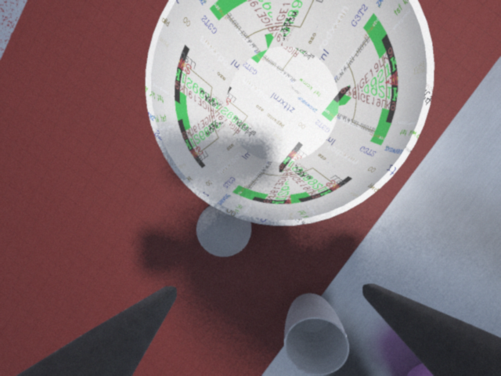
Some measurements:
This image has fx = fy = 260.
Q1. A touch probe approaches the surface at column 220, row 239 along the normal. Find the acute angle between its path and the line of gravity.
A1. 7 deg

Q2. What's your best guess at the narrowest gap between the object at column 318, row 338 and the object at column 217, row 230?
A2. 6.9 centimeters

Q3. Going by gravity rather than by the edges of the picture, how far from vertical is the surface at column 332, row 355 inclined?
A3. 3 deg

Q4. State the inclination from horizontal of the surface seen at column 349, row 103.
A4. 51 deg

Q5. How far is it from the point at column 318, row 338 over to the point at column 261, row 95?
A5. 22.9 centimeters

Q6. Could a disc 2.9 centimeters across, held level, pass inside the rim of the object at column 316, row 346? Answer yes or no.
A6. yes

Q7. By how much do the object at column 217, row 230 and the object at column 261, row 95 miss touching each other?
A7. 1.8 centimeters

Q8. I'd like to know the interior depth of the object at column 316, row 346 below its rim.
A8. 4.3 centimeters

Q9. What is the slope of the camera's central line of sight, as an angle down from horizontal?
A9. 80 deg

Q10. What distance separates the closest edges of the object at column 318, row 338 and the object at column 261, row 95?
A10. 8.5 centimeters

